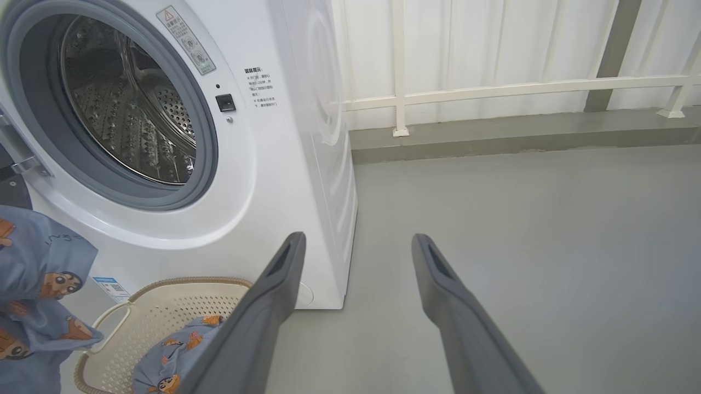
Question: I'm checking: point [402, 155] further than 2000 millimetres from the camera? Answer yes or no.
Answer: no

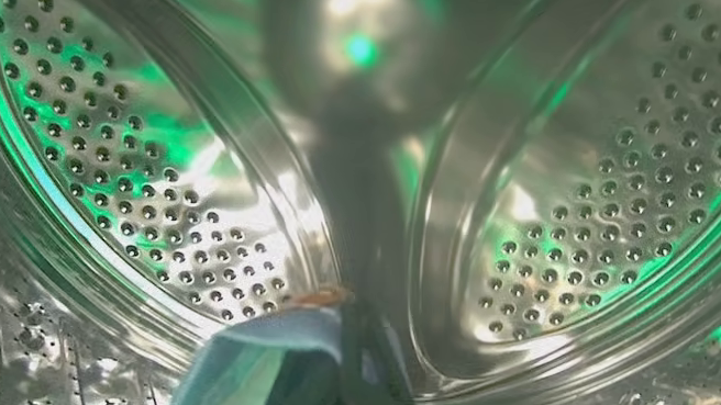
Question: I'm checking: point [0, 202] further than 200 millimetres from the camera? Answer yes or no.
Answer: yes

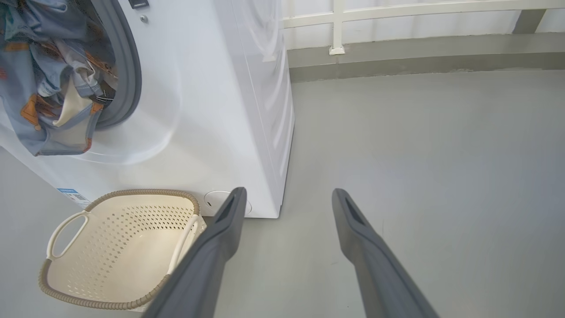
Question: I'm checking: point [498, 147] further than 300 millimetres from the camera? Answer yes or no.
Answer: yes

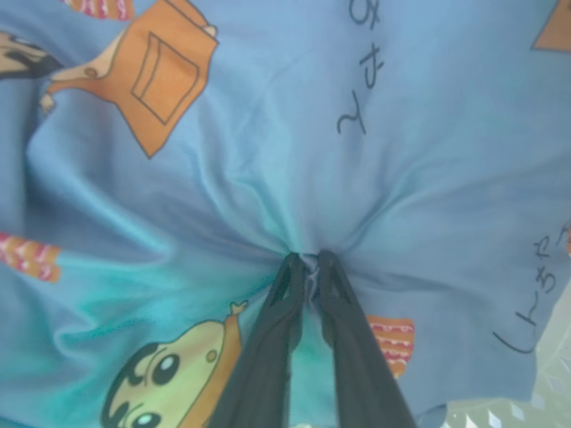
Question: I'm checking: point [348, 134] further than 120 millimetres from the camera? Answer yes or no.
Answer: no

